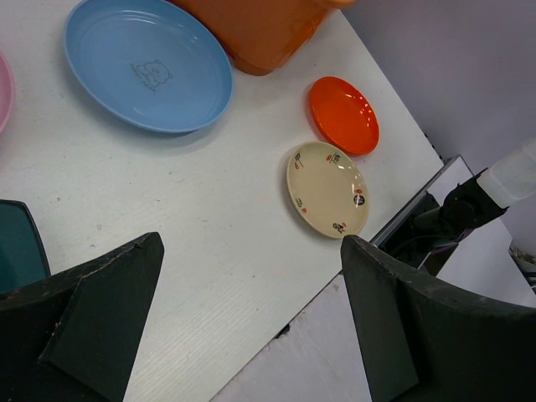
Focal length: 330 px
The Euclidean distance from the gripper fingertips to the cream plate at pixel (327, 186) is 37 cm.
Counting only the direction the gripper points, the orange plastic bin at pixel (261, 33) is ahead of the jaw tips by 35 cm.
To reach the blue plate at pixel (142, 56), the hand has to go left.
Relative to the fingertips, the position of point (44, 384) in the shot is lower.
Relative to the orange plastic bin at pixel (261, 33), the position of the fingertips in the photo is lower.
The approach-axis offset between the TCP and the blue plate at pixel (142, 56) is 32 cm.
